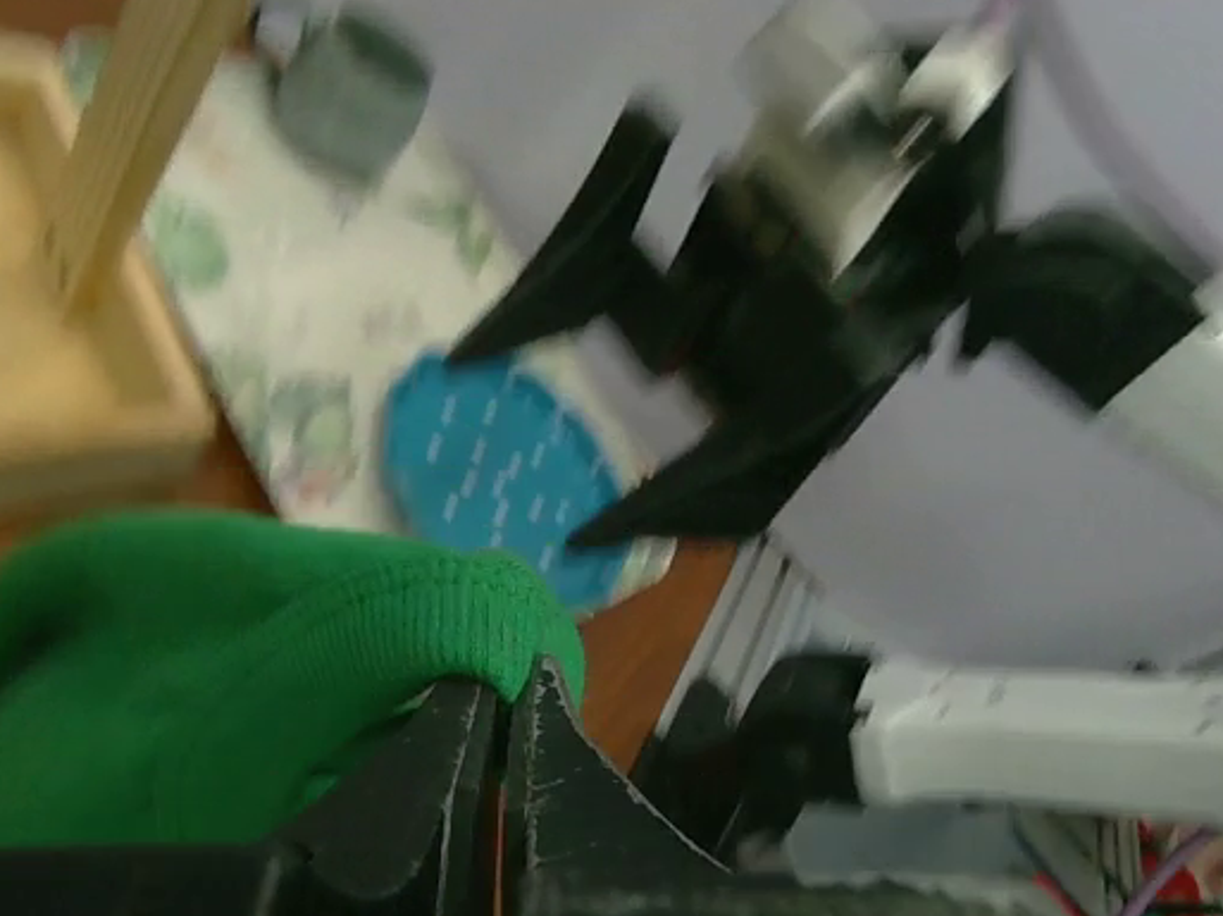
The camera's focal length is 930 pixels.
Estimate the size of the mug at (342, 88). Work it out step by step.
Real size ≈ 12.9 cm
Opposite edges: (256, 45), (416, 125)
Size in the image = √((416 − 256)² + (125 − 45)²) = 179 px
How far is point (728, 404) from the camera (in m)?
0.367
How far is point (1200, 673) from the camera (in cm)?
71.2
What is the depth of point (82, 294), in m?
0.457
